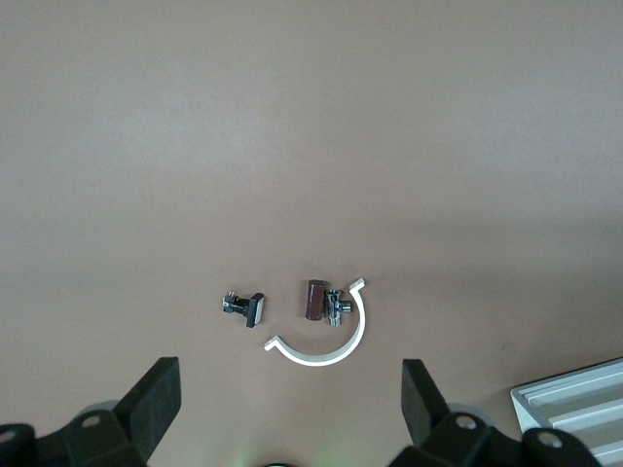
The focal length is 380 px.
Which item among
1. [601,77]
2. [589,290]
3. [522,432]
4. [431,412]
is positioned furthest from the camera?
[522,432]

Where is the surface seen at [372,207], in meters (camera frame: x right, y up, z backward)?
(0.092, 0.048, -0.601)

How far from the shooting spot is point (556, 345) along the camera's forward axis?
632 millimetres

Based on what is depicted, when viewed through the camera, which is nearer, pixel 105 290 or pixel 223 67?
pixel 223 67

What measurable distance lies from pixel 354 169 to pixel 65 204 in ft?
1.561

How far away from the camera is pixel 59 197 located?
2.012 feet

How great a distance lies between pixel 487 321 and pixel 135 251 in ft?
1.962

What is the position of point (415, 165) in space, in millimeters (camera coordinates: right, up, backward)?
(157, 112, -587)

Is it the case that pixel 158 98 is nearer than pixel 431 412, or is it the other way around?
pixel 431 412

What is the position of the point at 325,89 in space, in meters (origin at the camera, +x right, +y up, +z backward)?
(0.017, 0.225, -0.572)

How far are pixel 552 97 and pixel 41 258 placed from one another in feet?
2.821

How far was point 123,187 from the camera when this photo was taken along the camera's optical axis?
23.92 inches

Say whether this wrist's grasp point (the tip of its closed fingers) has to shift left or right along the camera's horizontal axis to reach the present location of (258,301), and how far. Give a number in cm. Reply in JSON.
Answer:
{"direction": "left", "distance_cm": 8.1}

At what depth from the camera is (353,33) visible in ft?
1.826

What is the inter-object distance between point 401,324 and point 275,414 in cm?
27.6

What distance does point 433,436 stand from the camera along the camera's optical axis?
0.344ft

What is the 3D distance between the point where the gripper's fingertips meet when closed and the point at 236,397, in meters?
0.563

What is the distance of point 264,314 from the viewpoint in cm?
63.8

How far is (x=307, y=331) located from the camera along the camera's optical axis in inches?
25.22

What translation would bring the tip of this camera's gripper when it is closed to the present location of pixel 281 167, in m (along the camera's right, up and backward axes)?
(-0.041, 0.172, -0.430)

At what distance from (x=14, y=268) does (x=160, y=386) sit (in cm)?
68.0

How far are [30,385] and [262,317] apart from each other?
17.50 inches

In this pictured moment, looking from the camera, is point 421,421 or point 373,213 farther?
point 373,213

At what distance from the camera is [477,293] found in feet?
2.033

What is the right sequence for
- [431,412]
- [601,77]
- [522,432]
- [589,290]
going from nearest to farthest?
[431,412], [601,77], [589,290], [522,432]

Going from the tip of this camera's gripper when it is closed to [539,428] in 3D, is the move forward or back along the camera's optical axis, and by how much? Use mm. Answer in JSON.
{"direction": "back", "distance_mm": 59}

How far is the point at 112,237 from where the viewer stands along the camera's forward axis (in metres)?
0.623
